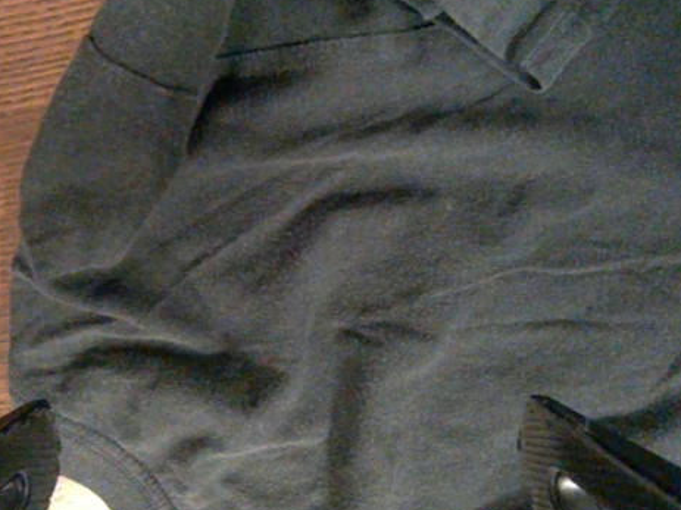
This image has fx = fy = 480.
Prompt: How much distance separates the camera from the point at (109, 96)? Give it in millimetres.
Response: It's roughly 151mm from the lens.

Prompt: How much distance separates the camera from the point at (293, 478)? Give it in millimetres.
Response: It's roughly 182mm from the lens.

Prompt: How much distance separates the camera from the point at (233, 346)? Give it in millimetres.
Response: It's roughly 170mm from the lens.

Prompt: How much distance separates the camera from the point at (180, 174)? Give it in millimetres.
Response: It's roughly 157mm from the lens.

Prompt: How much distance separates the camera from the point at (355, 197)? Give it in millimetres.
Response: It's roughly 162mm from the lens.

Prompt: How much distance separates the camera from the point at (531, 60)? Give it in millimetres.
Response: It's roughly 156mm from the lens.

